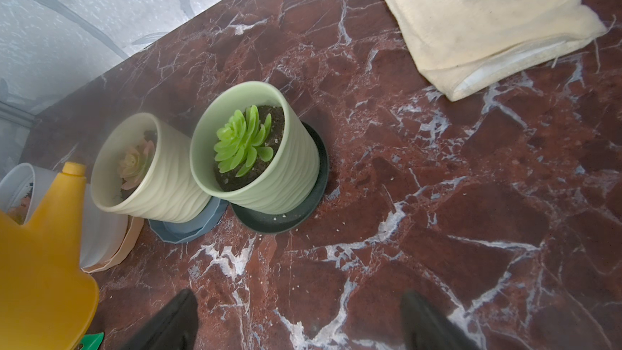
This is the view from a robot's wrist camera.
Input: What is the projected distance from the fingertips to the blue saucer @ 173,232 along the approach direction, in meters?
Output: Along the gripper's pointing direction, the blue saucer @ 173,232 lies ahead of the fingertips by 0.182 m.
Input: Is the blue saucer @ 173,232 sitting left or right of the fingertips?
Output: To line up with the blue saucer @ 173,232, the gripper must shift left.
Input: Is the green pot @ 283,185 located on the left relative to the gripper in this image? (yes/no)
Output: yes
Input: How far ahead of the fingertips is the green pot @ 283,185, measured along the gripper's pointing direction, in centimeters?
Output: Looking down the gripper's axis, the fingertips are behind the green pot @ 283,185 by 11.6 cm.
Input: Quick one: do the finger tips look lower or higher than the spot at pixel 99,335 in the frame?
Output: In the frame, the finger tips appear higher than the spot at pixel 99,335.
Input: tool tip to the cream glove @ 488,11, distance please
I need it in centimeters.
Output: The cream glove @ 488,11 sits 31.5 cm from the gripper's fingertips.
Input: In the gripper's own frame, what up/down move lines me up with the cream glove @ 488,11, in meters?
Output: For the arm to point straight at the cream glove @ 488,11, its up/down shift in the gripper's frame is 0.106 m up.
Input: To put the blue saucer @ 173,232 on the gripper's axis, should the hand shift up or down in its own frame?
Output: To aim directly at the blue saucer @ 173,232, the end effector must shift, in its own frame, down.
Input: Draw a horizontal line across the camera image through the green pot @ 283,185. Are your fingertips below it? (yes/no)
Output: Yes.
